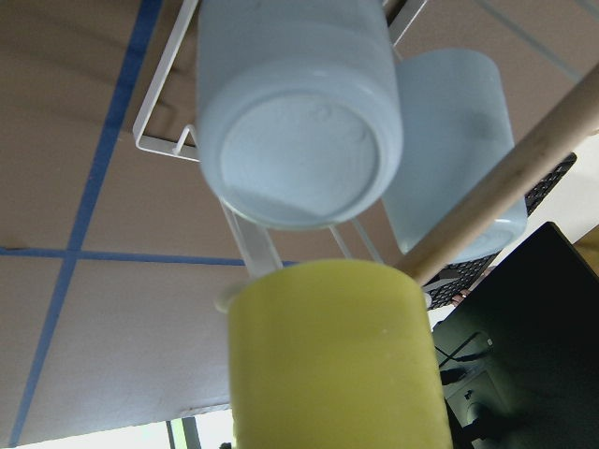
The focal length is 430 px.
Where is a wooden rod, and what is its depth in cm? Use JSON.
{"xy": [505, 178], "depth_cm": 13.7}
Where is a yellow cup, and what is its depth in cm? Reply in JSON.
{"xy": [332, 366], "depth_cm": 10.3}
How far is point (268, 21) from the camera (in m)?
0.10
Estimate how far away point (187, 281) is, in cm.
41.6
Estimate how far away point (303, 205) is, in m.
0.13
